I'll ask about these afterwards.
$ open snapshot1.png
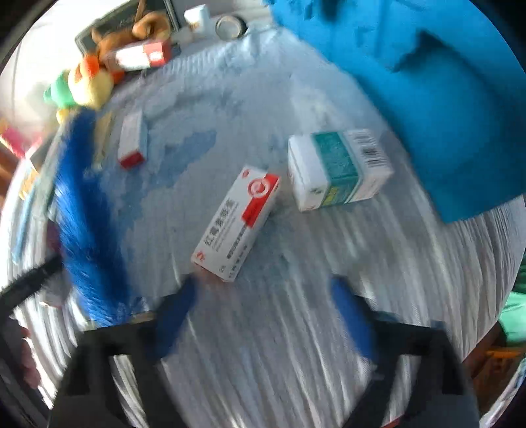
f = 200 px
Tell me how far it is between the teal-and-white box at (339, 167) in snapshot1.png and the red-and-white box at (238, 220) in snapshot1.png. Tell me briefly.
Roughly 6.7 centimeters.
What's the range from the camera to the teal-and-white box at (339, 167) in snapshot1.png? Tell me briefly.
It's about 10.7 centimeters away.
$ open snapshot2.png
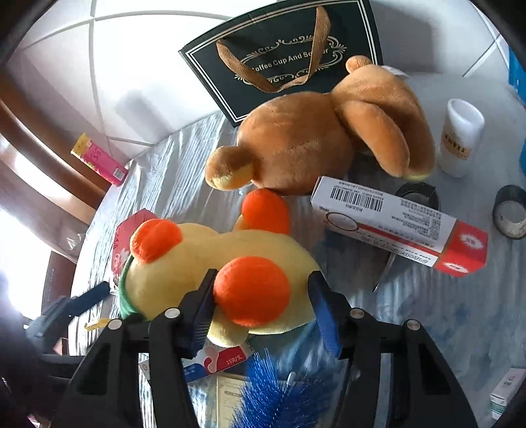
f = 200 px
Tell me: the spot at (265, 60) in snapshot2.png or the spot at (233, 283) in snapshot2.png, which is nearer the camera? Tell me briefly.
I'd say the spot at (233, 283) in snapshot2.png.
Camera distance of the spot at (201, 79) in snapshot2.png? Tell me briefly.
Approximately 25.0 centimeters.
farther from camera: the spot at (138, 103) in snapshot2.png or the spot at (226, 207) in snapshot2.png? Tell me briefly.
The spot at (138, 103) in snapshot2.png.
